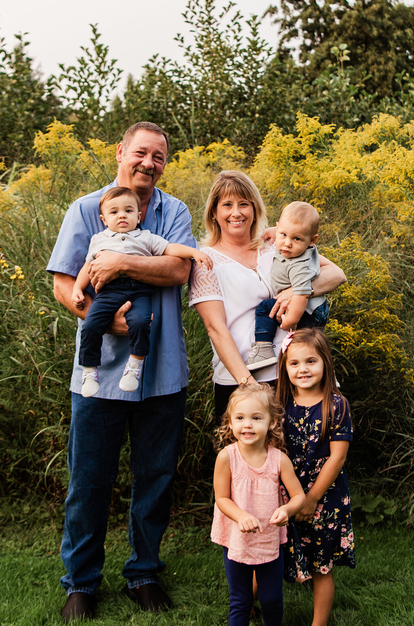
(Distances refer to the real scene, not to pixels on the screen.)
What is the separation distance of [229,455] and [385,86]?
1554cm

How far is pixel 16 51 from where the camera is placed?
813 cm

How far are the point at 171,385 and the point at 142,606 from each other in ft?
3.37

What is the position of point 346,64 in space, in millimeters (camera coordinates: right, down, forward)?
(3825, -6836, 16841)

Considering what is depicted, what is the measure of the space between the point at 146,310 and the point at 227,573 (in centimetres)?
103

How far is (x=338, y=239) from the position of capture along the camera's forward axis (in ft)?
14.6

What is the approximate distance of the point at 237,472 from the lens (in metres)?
2.29

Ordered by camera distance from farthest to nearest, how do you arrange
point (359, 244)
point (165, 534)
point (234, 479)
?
1. point (359, 244)
2. point (165, 534)
3. point (234, 479)

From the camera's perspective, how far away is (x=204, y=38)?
814 centimetres

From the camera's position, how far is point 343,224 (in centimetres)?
504

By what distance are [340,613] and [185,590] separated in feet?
2.42

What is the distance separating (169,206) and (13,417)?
1821 mm

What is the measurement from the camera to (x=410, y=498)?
12.0 ft

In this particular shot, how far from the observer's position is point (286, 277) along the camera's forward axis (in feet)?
8.39

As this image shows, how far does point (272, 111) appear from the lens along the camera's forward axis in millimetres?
8017

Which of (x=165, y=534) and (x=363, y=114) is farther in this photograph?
(x=363, y=114)

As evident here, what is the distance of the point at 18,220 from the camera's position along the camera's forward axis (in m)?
4.75

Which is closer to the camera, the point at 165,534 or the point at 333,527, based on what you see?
the point at 333,527

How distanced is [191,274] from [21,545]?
6.39 ft

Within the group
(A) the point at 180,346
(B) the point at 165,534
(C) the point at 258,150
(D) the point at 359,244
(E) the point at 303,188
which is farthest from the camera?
(C) the point at 258,150

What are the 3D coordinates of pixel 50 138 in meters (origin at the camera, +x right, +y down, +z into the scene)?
(-1.57, -1.74, 6.13)

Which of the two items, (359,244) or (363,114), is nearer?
(359,244)

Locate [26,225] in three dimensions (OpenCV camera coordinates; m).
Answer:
(-1.30, -0.63, 4.43)
